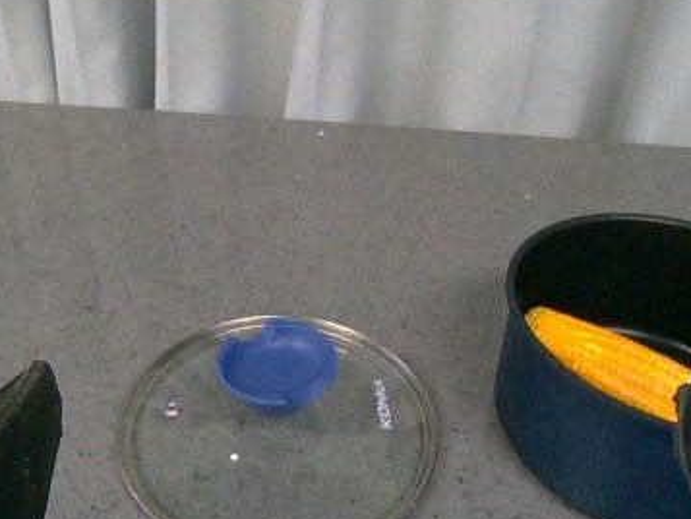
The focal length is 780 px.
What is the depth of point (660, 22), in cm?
67.7
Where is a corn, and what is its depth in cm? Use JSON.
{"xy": [633, 374], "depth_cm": 35.5}
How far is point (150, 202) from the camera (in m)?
0.630
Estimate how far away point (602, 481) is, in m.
0.353
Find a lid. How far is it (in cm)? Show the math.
Position in the image: (250, 487)
Opposite edges: (122, 427), (434, 453)
Size in pixels = √((434 - 122)² + (453 - 427)²) = 313 px
True size ≈ 16.6 cm
Depth = focal length × true size / size in pixels = 780 × 16.6 / 313 = 41.4 cm
